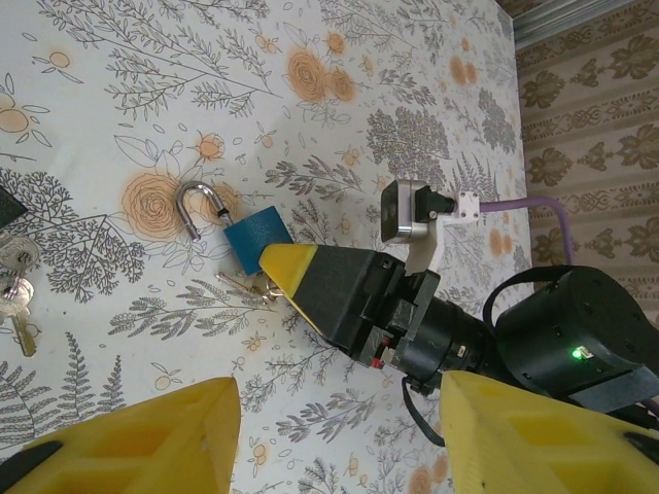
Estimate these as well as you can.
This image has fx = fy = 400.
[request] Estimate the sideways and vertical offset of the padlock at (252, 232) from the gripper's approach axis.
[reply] 5.4 centimeters to the left and 3.3 centimeters down
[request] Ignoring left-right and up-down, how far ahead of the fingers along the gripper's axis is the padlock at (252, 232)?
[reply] about 16.9 centimeters
